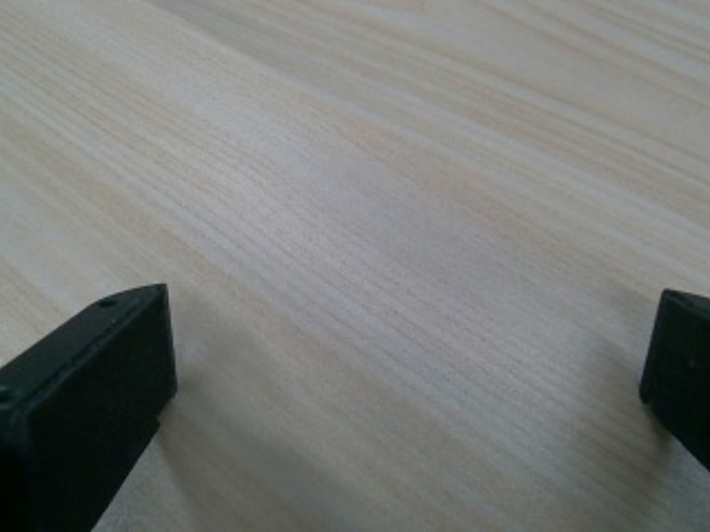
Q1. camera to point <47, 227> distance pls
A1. 115mm

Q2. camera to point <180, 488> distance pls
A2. 90mm

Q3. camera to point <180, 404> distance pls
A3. 97mm

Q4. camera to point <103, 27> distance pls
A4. 147mm

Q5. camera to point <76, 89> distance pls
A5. 135mm

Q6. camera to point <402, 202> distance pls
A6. 118mm

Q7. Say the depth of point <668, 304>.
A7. 77mm

